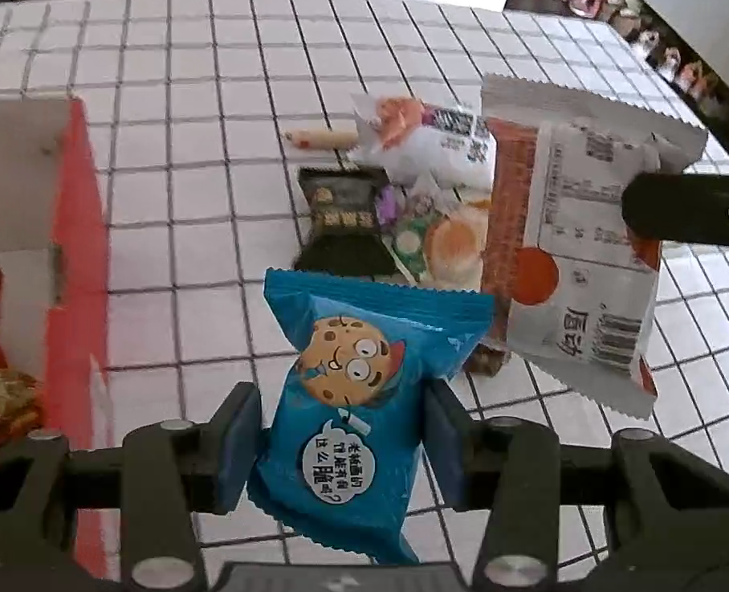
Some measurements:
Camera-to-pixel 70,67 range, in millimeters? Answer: 391 millimetres
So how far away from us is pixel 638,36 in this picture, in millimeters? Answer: 2140 millimetres
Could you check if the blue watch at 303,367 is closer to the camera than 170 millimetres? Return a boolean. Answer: This image doesn't seem to have a blue watch in it.
